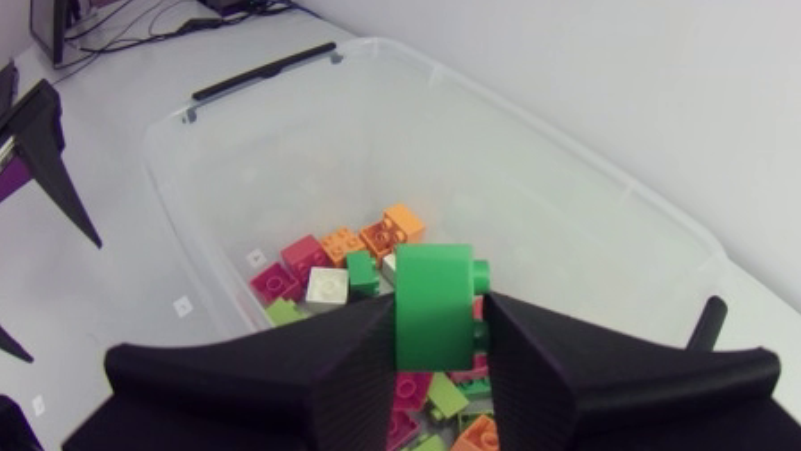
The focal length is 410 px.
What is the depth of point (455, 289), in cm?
10.1
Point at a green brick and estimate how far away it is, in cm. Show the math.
Location: (437, 296)
Opposite edges: (440, 244), (440, 373)
Span in pixels = 373 − 244 = 129 px
Real span ≈ 3.3 cm
Distance from the camera = focal length × real span / span in pixels = 410 × 3.3 / 129 = 10.5 cm
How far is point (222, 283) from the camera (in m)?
0.129
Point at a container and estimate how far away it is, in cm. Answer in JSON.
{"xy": [428, 90], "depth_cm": 26.6}
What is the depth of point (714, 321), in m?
0.133
